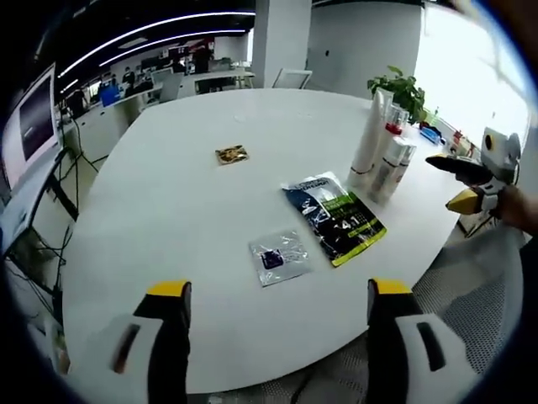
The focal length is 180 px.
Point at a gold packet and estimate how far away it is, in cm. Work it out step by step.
Position in the image: (232, 155)
Edges: (216, 158), (246, 151)
Span in pixels = √((246 − 216)² + (158 − 151)²) = 31 px
Actual span ≈ 6.6 cm
Distance = focal length × actual span ÷ span in pixels = 180 × 6.6 ÷ 31 = 38.3 cm
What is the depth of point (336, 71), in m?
2.39
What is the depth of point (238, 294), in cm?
17.3
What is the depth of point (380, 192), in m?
0.27
